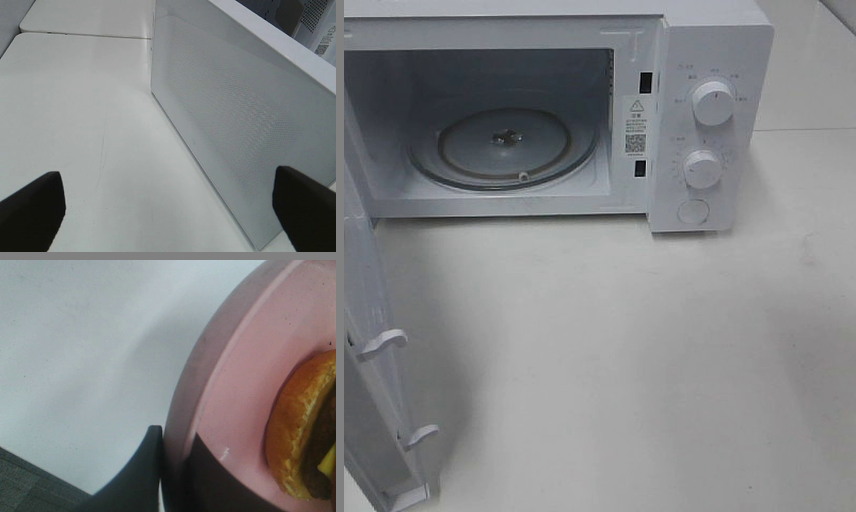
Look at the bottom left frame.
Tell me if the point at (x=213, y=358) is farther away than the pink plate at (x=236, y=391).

No

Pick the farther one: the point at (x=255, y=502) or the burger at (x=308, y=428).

burger at (x=308, y=428)

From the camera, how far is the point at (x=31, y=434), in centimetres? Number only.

23.2

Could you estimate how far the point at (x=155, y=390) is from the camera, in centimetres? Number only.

30.7

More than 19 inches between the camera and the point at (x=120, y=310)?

No

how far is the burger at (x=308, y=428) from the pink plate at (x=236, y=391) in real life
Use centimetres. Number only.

4.2

